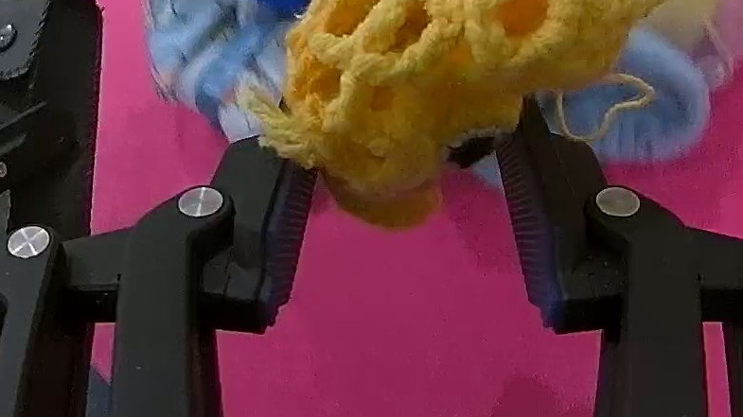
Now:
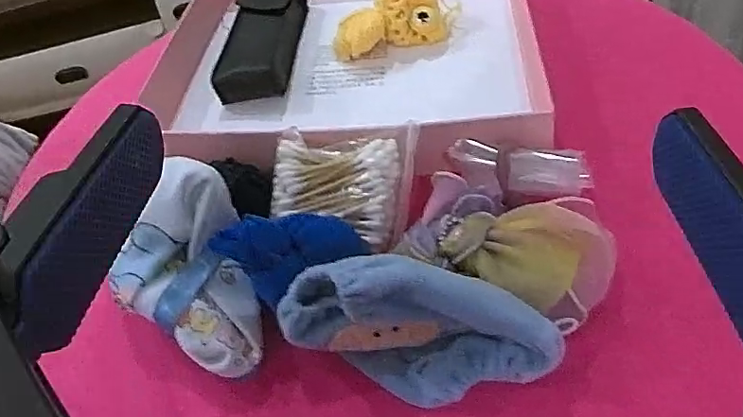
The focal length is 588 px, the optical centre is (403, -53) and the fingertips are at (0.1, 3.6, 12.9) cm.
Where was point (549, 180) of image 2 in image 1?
out of view
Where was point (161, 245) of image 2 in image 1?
[203, 9]
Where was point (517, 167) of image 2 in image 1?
out of view
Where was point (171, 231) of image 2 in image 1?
out of view
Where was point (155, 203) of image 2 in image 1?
out of view
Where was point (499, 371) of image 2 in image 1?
[625, 147]
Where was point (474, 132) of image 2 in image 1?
out of view
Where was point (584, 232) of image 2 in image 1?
out of view
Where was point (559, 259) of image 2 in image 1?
out of view
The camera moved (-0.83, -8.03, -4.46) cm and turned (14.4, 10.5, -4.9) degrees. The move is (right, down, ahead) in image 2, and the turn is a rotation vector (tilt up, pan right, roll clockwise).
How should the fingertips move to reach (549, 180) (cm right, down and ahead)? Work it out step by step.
In image 1: out of view, so can't triangulate
Depth by eye ≈ 30.6 cm
Right of the camera ≈ 8.3 cm
Down from the camera ≈ 13.2 cm
Offset = (right, down, depth) − fingertips = (8.3, 13.2, 30.6) − (0.1, 3.6, 12.9) = (8.2, 9.6, 17.7) cm
Would the fingertips close on that exact spot? no
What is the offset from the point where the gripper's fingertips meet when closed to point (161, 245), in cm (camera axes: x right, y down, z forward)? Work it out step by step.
In image 1: (203, 9)
Lens distortion: too large to triangulate
Depth by eye ≈ 25.9 cm
Right of the camera ≈ -12.7 cm
Down from the camera ≈ 15.6 cm
Offset = (right, down, depth) − fingertips = (-12.7, 15.6, 25.9) − (0.1, 3.6, 12.9) = (-12.8, 12.0, 13.0) cm
Would the fingertips close on that exact spot? no
